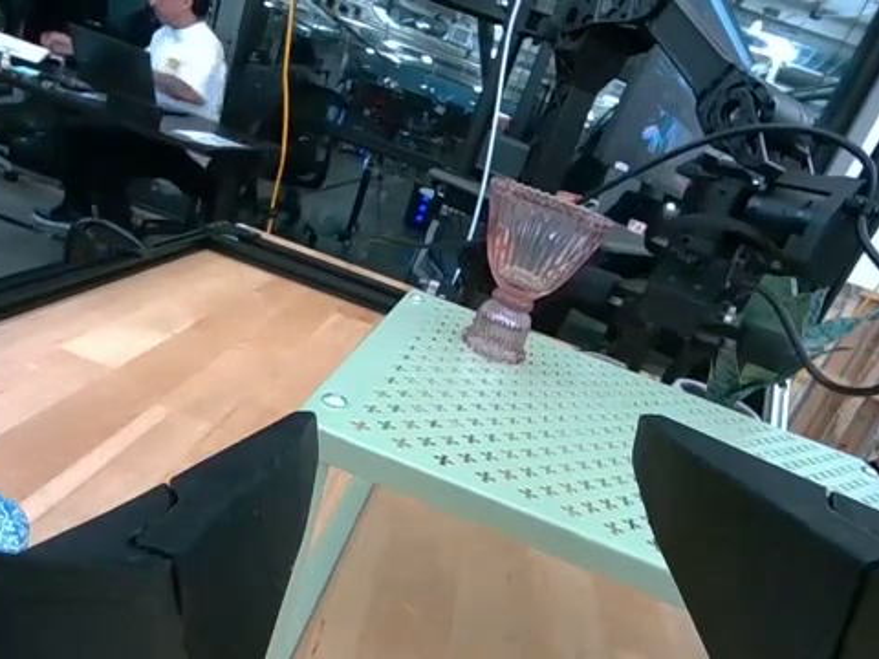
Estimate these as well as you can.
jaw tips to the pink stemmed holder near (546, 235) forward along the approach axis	19.6 centimeters
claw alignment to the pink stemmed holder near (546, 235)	right by 5.2 centimeters, up by 0.2 centimeters
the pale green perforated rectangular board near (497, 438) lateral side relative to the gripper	right
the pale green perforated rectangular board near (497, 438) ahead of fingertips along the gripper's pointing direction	11.5 centimeters
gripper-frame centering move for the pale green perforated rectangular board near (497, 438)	right by 2.1 centimeters, down by 6.6 centimeters
